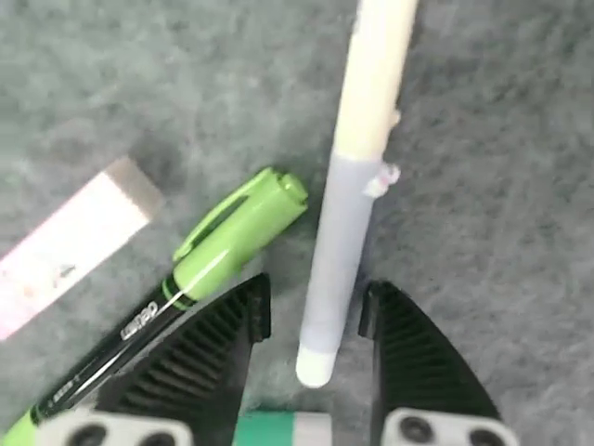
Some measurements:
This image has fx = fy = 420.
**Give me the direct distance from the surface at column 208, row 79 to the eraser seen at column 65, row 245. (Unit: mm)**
53

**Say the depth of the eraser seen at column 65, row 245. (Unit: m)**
0.102

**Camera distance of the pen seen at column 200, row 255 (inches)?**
4.3

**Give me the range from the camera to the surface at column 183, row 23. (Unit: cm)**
9.7

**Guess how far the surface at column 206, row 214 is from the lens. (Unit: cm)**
11.5

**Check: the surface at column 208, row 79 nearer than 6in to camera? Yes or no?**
yes

